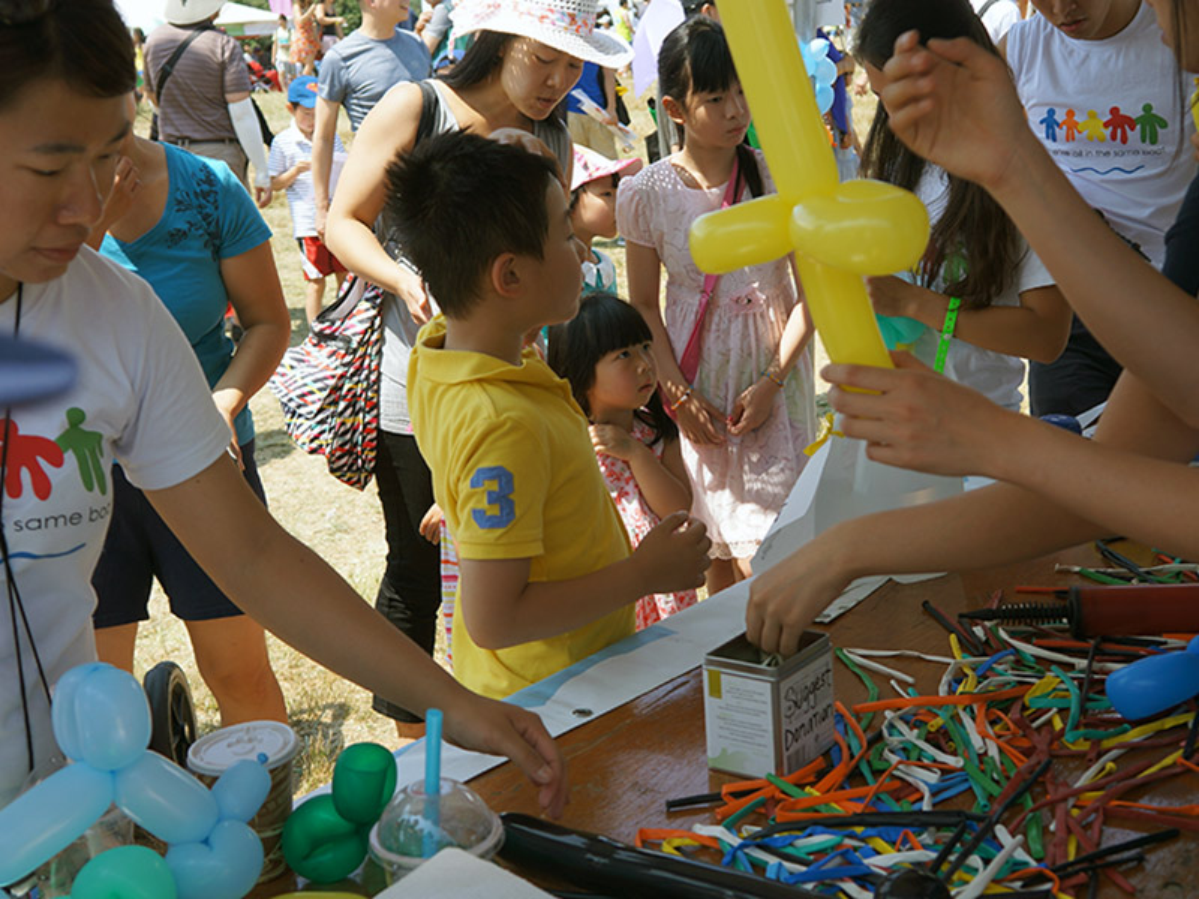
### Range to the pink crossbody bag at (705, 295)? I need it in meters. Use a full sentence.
Along the camera's viewing axis, the pink crossbody bag at (705, 295) is 3.138 meters out.

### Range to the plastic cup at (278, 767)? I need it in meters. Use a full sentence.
Along the camera's viewing axis, the plastic cup at (278, 767) is 1.478 meters out.

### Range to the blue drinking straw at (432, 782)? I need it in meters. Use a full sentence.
Along the camera's viewing axis, the blue drinking straw at (432, 782) is 1.416 meters out.

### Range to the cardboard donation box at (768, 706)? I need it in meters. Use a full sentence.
Along the camera's viewing axis, the cardboard donation box at (768, 706) is 1.597 meters out.

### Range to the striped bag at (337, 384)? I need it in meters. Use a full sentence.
Along the camera's viewing axis, the striped bag at (337, 384) is 2.725 meters out.

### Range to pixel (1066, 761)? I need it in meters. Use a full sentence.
Along the camera's viewing axis, pixel (1066, 761) is 1.615 meters out.

